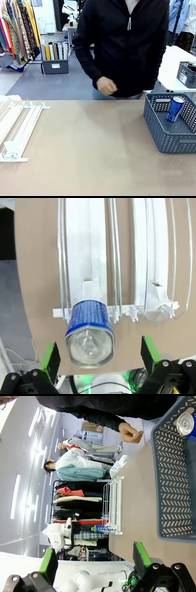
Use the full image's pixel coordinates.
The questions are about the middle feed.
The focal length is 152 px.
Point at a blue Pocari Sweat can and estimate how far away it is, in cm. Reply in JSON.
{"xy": [89, 333], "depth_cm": 13.9}
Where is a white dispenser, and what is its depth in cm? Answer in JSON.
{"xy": [84, 255], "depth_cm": 24.7}
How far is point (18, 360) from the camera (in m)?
1.374
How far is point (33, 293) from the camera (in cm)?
26.7
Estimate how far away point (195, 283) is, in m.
0.277
